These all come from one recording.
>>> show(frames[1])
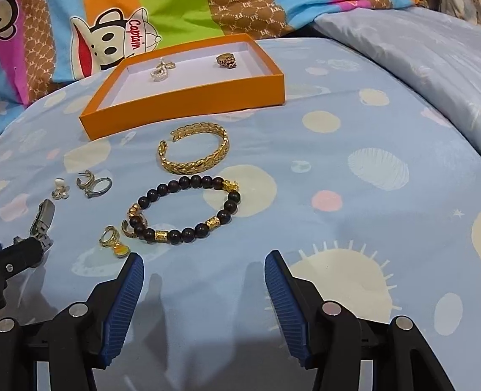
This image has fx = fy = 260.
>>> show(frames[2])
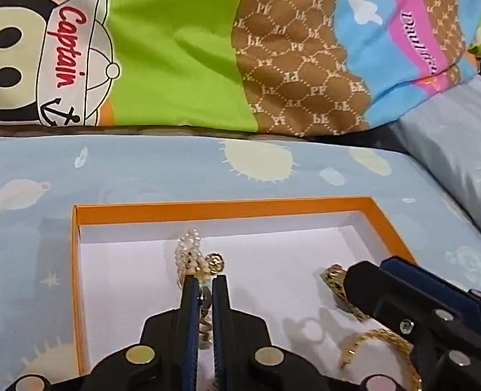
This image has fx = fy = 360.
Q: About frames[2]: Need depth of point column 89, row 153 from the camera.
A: 24.7cm, roughly.
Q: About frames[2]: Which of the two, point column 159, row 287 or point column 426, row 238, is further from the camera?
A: The farther one is point column 426, row 238.
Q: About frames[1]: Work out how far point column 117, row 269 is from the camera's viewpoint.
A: About 14.1cm from the camera.
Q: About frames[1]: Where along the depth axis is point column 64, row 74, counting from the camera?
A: Approximately 45.7cm.
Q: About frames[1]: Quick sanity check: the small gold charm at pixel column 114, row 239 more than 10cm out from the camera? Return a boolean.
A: true
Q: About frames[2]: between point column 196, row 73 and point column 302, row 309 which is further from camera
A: The farther one is point column 196, row 73.
